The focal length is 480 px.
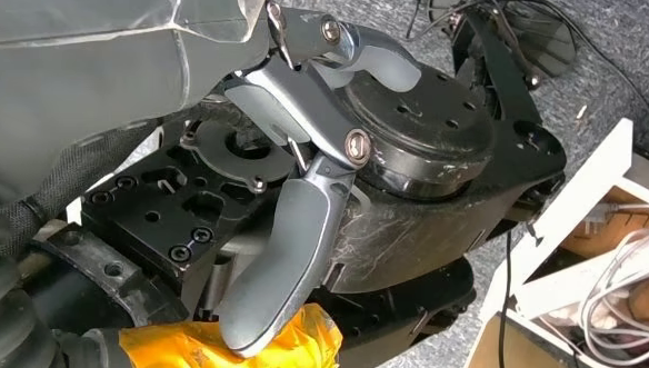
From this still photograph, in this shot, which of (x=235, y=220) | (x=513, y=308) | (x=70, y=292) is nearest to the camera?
(x=70, y=292)

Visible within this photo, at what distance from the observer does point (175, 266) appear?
0.210 metres

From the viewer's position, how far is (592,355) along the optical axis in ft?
2.639

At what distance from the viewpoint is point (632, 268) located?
28.04 inches

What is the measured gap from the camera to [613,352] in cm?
79.6

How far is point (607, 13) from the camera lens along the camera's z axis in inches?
26.18

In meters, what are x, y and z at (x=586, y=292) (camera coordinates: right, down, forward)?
(0.420, 0.175, 0.749)

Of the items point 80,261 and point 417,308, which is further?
point 417,308

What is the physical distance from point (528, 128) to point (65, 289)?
39.8 cm

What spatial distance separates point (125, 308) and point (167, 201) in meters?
0.058

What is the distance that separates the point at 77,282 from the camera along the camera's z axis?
195 millimetres

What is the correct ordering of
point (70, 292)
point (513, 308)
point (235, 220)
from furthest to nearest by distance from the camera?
point (513, 308)
point (235, 220)
point (70, 292)

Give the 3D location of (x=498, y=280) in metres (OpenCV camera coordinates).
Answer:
(0.325, 0.181, 0.881)

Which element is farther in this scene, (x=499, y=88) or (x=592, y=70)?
(x=592, y=70)

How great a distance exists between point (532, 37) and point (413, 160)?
54.9cm

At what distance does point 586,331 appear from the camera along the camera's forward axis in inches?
29.77

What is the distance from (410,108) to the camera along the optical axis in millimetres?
293

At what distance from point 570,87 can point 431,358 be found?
2.579 ft

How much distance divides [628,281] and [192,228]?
2.379 feet

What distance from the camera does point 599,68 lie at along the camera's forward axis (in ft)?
2.298

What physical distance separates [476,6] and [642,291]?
52.6 cm

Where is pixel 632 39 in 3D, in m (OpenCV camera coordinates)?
(0.433, -0.203, 0.662)

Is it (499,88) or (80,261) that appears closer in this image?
(80,261)
